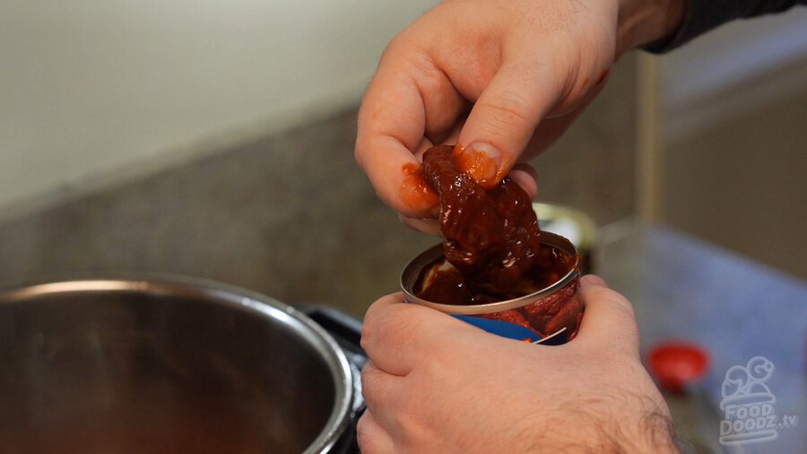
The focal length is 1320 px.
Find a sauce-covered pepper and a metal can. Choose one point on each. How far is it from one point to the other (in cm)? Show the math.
Sauce-covered pepper: pixel (484, 239), depth ≈ 49.2 cm
Metal can: pixel (516, 312), depth ≈ 47.4 cm
Gap across the image ≈ 2.8 cm
Depth gap = 49.2 - 47.4 = 1.8 cm
Distance = sqrt(gap across the image^2 + depth gap^2) = sqrt(2.8^2 + 1.8^2) = 3.3 cm
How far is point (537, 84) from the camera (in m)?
0.552
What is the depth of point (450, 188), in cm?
50.1
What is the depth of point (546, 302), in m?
0.473
